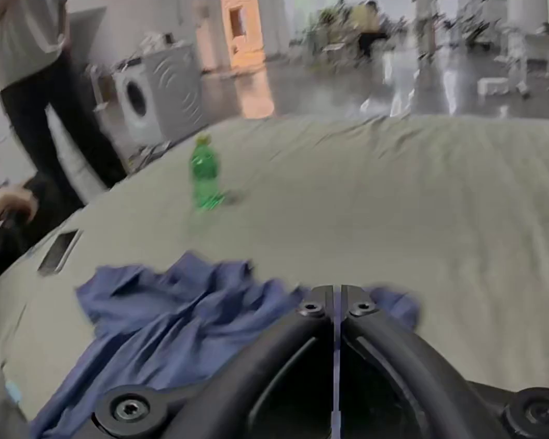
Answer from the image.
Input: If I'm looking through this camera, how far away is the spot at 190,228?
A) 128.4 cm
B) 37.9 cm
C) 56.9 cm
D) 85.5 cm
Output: C
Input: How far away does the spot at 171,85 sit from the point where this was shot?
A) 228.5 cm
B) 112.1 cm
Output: A
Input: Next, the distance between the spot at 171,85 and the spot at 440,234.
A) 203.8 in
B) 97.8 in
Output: B
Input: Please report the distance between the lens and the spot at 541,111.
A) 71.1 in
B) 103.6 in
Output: A
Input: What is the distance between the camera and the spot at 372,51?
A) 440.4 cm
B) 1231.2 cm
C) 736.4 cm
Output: A
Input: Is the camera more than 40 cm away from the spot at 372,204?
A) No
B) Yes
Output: B
